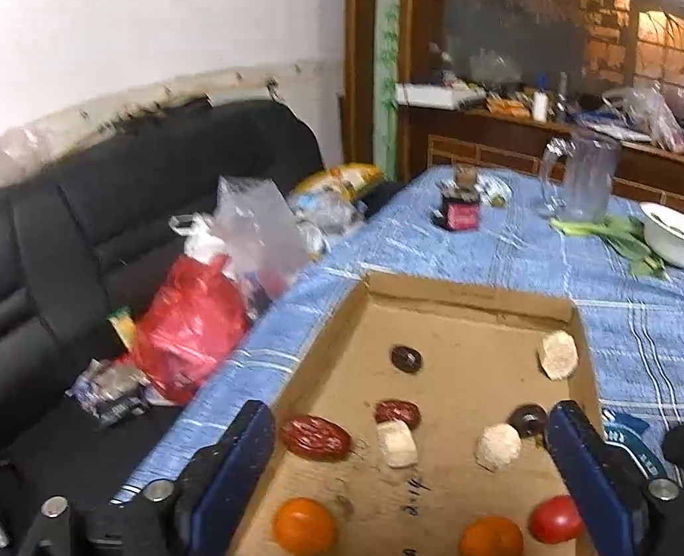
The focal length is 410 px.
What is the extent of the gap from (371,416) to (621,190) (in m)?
1.024

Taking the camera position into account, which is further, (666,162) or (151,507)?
(666,162)

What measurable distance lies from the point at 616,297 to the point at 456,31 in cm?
126.3

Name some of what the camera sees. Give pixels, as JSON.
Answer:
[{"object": "dark wooden sideboard", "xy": [545, 139]}]

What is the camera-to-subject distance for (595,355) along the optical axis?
0.311 m

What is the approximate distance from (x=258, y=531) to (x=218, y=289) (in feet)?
1.914

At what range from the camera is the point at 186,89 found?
1171mm

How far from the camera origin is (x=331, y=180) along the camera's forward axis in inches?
52.54

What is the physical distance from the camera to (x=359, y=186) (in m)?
1.260

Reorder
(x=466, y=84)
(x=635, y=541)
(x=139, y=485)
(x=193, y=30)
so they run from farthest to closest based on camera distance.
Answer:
(x=466, y=84), (x=193, y=30), (x=139, y=485), (x=635, y=541)

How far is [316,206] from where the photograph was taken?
1086mm

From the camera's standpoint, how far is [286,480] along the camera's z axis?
0.232 metres

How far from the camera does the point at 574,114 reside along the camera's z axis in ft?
3.333

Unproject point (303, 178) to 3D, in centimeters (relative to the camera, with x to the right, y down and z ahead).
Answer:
(-13.8, -34.2, 137.5)

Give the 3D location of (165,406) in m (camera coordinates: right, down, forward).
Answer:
(-0.351, 0.241, 0.711)

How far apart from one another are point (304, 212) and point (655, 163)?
0.962 meters

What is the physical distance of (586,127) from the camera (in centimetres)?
93.2

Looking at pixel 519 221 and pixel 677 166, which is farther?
pixel 677 166
